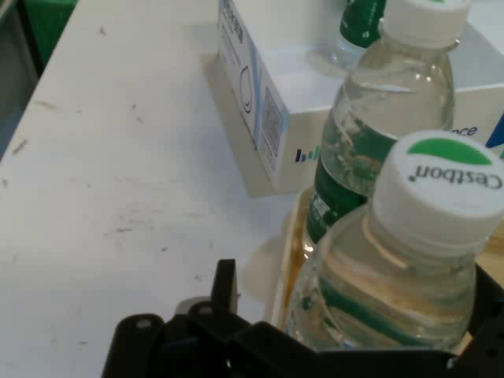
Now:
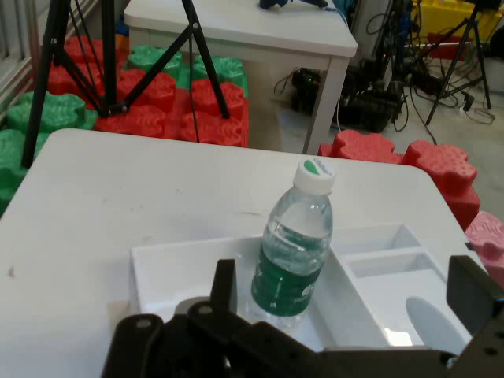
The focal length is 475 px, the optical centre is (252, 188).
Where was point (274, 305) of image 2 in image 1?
[364, 31]
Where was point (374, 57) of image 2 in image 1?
out of view
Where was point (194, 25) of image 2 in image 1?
out of view
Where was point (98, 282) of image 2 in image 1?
[185, 35]
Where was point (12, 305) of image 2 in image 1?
[108, 51]
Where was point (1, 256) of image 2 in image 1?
[90, 16]
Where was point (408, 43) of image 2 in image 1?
out of view
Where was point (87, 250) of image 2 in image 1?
[169, 12]
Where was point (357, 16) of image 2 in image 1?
out of view
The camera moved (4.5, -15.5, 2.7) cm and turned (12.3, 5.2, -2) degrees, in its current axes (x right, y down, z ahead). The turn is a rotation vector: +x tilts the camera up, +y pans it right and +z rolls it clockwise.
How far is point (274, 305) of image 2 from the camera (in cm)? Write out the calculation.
In image 1: (364, 31)
Lens distortion: small
Corrected for the turn = (364, 31) rotated by (-12.3, -5.2, 2) degrees = (319, 143)
Shift in y = 143 - 305 = -162 px
Pixels from centre = 143 - 188 = -45 px
Depth = (focal length * move down - pixels from centre * move ahead) / shift = (475 * (-15.5) - (-45) * 2.7) / (-162) = (-7362.5 - (-121.5)) / (-162) = -7241 / (-162) = 44.7 cm
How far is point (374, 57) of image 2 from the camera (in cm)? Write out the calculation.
In image 1: out of view, so can't triangulate
Depth by eye: about 200.6 cm
